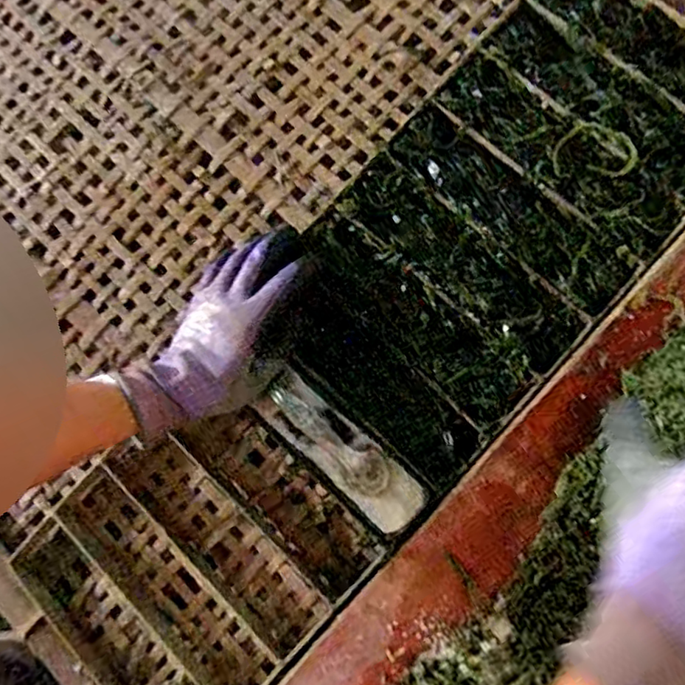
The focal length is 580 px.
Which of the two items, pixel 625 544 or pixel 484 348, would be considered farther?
pixel 484 348

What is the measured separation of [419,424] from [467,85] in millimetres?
289

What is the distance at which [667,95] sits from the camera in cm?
45.7

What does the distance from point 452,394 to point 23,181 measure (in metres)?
0.45

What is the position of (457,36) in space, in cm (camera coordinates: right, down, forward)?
(10.6, -27.7, 52.8)

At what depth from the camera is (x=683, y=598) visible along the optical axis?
0.850 feet

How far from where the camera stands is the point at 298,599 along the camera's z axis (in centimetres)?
46.9

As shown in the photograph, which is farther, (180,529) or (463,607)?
(180,529)

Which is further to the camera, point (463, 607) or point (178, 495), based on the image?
point (178, 495)

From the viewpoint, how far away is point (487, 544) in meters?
0.42

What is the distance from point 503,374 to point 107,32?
50.0cm

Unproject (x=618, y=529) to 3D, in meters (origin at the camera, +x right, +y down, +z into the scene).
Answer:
(0.144, 0.098, 0.289)

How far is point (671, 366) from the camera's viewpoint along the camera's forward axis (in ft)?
1.28

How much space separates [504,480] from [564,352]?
109mm

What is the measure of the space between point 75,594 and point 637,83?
2.092 ft

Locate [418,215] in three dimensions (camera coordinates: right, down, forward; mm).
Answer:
(64, -105, 483)

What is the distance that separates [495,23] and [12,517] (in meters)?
0.61

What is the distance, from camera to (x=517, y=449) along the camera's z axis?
0.42 m

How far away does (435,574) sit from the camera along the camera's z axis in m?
0.42

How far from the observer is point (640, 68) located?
0.47 meters

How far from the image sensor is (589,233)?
0.45m

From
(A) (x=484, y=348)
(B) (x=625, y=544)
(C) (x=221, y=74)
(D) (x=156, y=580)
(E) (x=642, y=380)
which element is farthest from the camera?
(C) (x=221, y=74)

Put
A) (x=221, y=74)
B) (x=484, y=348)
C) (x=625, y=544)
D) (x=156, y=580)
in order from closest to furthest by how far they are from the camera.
1. (x=625, y=544)
2. (x=484, y=348)
3. (x=156, y=580)
4. (x=221, y=74)
